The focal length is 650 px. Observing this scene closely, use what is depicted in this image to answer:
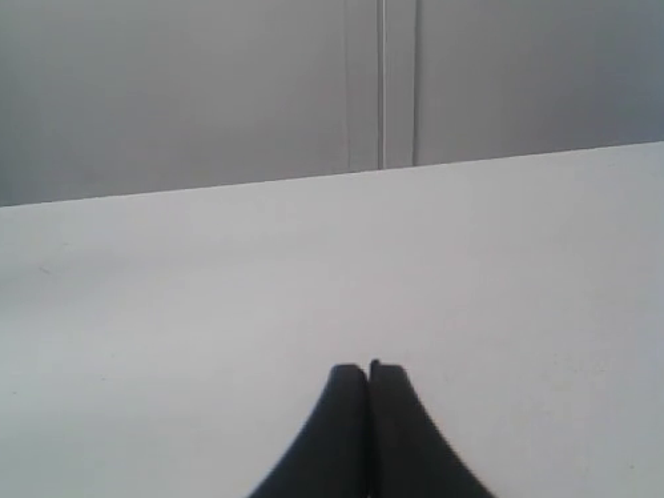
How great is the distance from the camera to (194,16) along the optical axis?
0.912 m

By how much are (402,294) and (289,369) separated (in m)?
0.124

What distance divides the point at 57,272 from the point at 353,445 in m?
0.550

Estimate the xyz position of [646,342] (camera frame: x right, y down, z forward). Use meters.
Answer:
(0.217, 0.065, 0.449)

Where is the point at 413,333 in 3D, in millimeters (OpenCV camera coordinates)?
(59, 61, 473)

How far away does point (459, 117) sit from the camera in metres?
1.055

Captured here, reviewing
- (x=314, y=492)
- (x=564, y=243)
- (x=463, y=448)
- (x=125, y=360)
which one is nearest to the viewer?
(x=314, y=492)

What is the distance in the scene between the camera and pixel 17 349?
479mm

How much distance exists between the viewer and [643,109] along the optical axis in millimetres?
1111

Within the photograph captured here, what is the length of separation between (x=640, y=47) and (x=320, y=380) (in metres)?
0.912

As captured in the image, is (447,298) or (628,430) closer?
(628,430)

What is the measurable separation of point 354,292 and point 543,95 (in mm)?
691

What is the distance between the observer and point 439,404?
404 mm

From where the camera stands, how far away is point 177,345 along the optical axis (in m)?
0.474

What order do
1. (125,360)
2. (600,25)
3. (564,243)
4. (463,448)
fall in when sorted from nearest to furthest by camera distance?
1. (463,448)
2. (125,360)
3. (564,243)
4. (600,25)

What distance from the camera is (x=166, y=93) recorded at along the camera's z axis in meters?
0.952

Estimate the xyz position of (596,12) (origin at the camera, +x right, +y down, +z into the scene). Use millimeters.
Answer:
(417, -372, 1018)

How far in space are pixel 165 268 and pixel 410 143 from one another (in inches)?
22.90

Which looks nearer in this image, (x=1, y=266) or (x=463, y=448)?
(x=463, y=448)

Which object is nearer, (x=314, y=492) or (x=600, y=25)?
(x=314, y=492)

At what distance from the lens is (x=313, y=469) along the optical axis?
8.2cm

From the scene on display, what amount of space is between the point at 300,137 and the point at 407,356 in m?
0.631

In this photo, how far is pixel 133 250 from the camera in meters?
0.613
